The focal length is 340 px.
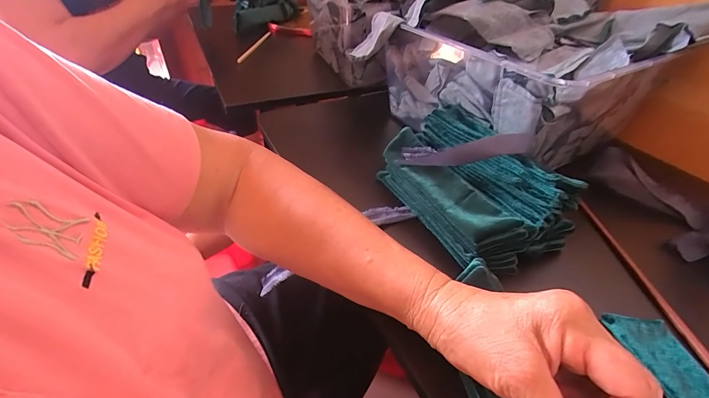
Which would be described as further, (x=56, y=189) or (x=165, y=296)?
(x=165, y=296)

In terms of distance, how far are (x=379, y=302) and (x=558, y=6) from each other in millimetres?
465

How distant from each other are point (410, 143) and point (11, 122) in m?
0.333

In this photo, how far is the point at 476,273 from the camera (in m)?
0.275

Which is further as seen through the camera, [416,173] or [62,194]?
[416,173]

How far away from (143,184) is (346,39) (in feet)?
1.523

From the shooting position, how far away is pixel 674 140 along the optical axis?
504mm

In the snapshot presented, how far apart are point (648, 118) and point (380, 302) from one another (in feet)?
1.786

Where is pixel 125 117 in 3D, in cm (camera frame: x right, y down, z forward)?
(-15.0, -5.3, 22.5)

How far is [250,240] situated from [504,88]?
11.79 inches

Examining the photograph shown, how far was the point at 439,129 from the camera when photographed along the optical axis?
0.409m

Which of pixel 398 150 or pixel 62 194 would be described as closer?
pixel 62 194

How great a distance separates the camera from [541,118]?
13.64 inches

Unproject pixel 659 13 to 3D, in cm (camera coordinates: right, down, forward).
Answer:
(38.1, -23.1, 42.8)

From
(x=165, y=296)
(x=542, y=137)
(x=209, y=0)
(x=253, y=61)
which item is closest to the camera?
(x=165, y=296)

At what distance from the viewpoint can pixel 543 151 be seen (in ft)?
1.269

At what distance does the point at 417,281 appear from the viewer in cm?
23.8

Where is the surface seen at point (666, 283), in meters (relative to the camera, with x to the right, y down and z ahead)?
(0.323, 0.088, 0.355)

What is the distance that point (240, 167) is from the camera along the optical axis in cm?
30.1

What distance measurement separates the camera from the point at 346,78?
652 mm

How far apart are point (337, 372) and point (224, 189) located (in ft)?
1.240

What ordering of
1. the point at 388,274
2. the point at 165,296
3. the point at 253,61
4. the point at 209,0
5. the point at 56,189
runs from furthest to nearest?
the point at 253,61
the point at 209,0
the point at 388,274
the point at 165,296
the point at 56,189

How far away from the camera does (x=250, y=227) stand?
30.1 centimetres
